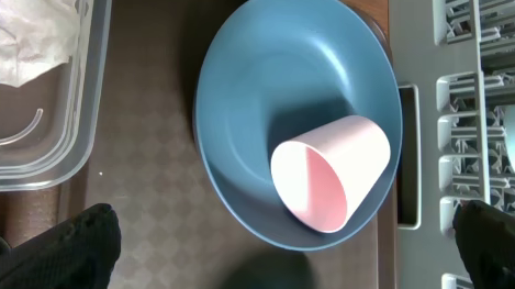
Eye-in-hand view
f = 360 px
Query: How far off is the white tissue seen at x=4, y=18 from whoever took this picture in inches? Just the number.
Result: 6.4
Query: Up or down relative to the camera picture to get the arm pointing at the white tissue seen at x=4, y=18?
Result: up
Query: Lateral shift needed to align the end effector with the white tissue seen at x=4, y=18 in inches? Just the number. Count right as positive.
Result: -5.0
